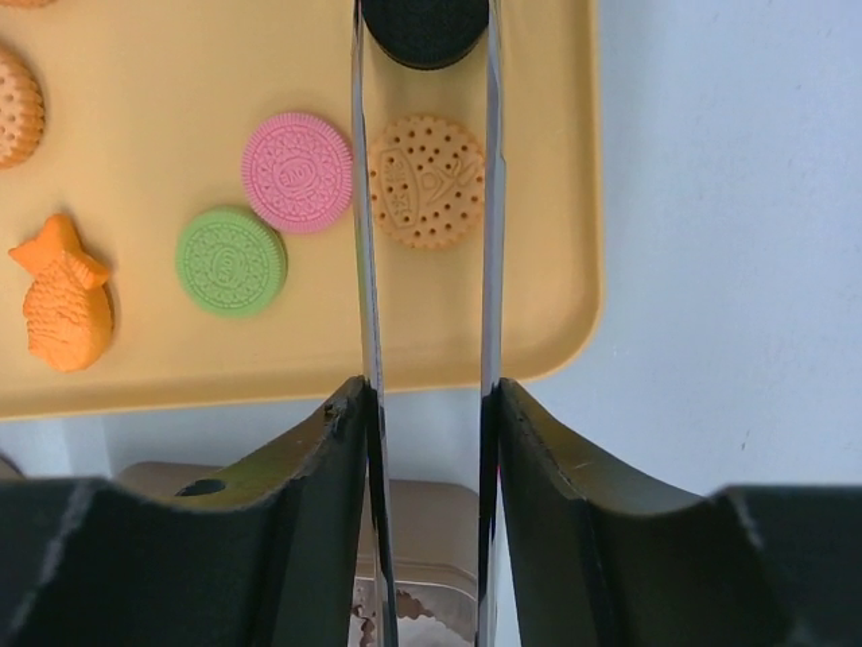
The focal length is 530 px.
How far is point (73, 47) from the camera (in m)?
0.195
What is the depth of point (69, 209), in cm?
21.2
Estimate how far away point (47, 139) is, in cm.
20.5
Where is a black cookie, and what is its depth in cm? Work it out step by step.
Position in the image: (424, 30)
Edges: (372, 35), (481, 35)
Apparent size = 481 - 372 = 109 px
Actual size ≈ 3.5 cm
Distance = focal length * actual size / apparent size = 530 * 3.5 / 109 = 17.0 cm
